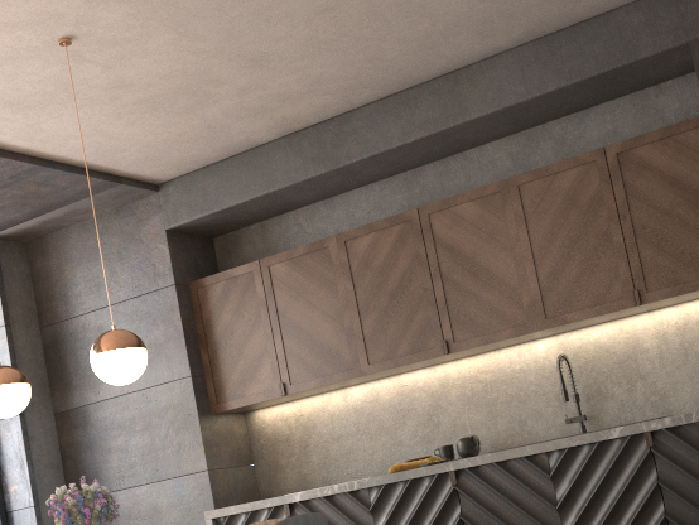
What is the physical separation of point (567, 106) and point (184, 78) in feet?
6.88

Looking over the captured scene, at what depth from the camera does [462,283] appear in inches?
247

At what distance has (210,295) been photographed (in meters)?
7.17

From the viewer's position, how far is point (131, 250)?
734cm

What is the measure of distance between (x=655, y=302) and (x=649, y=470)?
2.90 ft

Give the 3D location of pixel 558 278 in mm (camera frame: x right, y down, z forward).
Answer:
(1126, 85, 5988)

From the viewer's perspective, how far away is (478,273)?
6228mm

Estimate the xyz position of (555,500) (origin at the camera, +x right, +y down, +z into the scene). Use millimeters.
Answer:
(1069, 1229, 5645)

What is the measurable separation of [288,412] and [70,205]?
6.22 feet

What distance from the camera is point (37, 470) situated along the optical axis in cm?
730

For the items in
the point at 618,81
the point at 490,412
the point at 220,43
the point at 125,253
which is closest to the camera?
the point at 220,43

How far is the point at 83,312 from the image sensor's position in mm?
7507

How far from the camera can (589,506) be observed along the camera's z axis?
5.54 metres

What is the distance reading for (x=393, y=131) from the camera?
21.1ft

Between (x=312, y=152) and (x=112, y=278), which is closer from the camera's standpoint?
(x=312, y=152)

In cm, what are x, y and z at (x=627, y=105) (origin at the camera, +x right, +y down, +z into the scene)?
(154, -87, 624)

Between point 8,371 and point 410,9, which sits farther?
point 410,9

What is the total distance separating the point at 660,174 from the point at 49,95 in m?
3.08

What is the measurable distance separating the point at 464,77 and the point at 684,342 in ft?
6.16

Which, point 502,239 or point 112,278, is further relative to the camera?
point 112,278

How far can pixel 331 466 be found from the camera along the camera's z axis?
276 inches

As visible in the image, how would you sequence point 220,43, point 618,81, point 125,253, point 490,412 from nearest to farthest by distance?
point 220,43 < point 618,81 < point 490,412 < point 125,253

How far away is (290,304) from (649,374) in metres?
2.19
